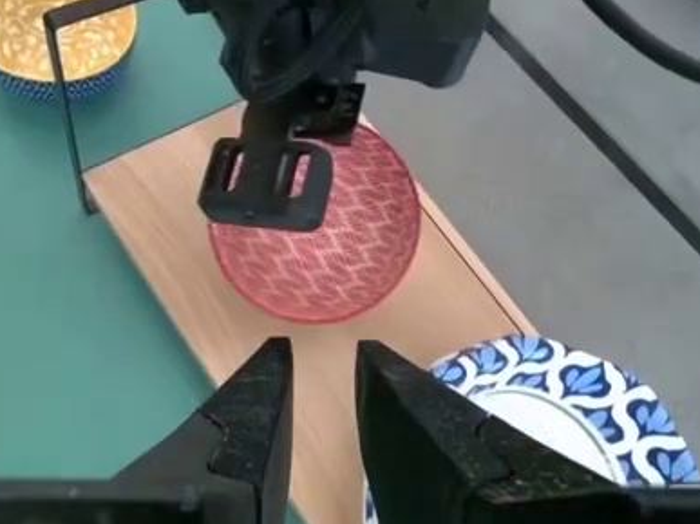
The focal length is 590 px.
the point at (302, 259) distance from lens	14.4 in
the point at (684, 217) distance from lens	73.6 in
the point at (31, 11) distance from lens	15.2 in
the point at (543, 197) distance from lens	67.3 in
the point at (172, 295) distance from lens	14.4 in
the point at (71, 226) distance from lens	15.1 in
